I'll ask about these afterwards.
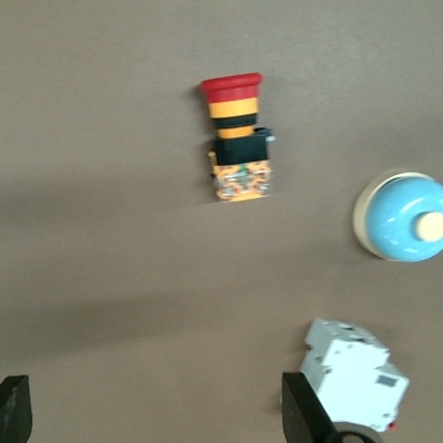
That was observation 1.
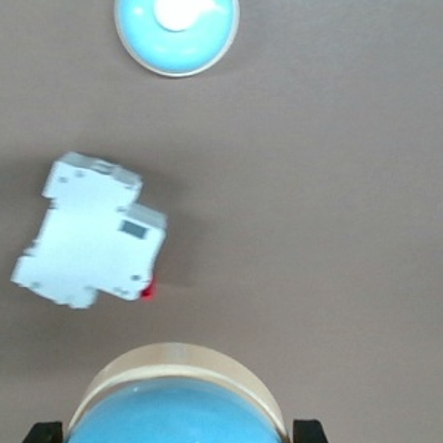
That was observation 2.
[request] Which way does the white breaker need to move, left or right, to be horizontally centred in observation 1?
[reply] left
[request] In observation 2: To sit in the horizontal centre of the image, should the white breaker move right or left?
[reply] right
